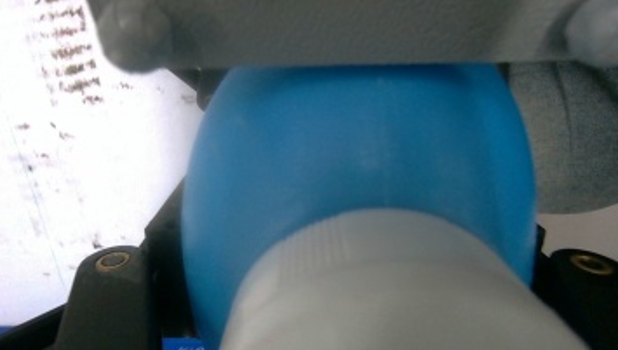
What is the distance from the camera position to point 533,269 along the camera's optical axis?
0.297ft

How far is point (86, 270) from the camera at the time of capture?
81 millimetres

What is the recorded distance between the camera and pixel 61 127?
25.8 cm

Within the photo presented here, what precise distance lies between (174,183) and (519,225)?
0.235 meters

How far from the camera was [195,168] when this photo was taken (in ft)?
0.284

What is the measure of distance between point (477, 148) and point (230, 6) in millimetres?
55

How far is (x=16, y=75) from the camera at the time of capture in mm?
247

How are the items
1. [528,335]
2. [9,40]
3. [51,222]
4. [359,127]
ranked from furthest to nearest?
[51,222]
[9,40]
[359,127]
[528,335]

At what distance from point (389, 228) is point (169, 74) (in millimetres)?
221

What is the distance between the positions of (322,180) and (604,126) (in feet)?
1.198

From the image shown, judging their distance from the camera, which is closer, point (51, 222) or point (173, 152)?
point (173, 152)

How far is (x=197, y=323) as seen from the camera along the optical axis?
0.092 meters

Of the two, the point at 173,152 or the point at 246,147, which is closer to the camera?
the point at 246,147

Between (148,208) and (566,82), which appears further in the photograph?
(566,82)

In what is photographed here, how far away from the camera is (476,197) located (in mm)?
78

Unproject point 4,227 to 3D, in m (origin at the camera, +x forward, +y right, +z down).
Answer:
(0.287, -0.243, 0.042)

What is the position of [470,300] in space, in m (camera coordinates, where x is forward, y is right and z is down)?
(0.054, 0.023, 0.018)

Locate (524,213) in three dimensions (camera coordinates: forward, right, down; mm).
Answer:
(85, 47, 8)

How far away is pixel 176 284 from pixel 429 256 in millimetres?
64

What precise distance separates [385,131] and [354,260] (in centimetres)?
2.7

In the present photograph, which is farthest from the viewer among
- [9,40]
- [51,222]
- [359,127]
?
[51,222]

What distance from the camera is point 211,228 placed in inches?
3.26

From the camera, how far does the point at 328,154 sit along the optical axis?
74 mm
